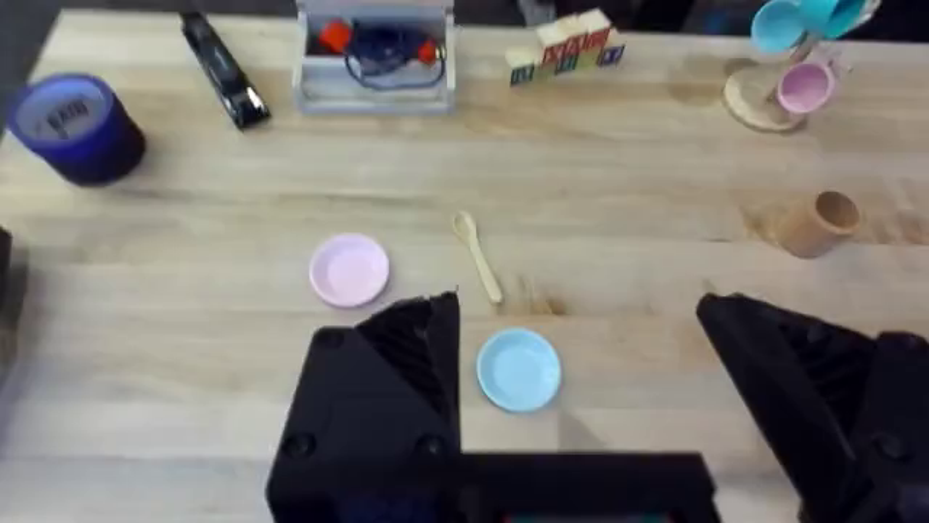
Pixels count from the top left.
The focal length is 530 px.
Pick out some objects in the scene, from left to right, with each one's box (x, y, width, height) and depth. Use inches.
blue candle jar: [9, 74, 136, 112], 20.8 in
black stapler: [181, 13, 89, 118], 23.0 in
pink plate: [309, 234, 80, 74], 21.3 in
dark blue cable: [344, 25, 102, 67], 24.1 in
wooden spoon: [453, 211, 49, 93], 22.5 in
light blue plate: [476, 328, 86, 85], 19.9 in
wooden letter block: [505, 48, 35, 38], 25.2 in
wooden letter block: [536, 22, 33, 42], 24.3 in
wooden letter block: [554, 54, 25, 20], 26.0 in
wooden letter block: [556, 16, 30, 39], 24.7 in
wooden letter block: [576, 9, 37, 42], 24.8 in
wooden letter block: [598, 31, 28, 36], 26.2 in
wooden cup: [775, 190, 87, 69], 20.8 in
pink cup: [777, 61, 59, 54], 23.6 in

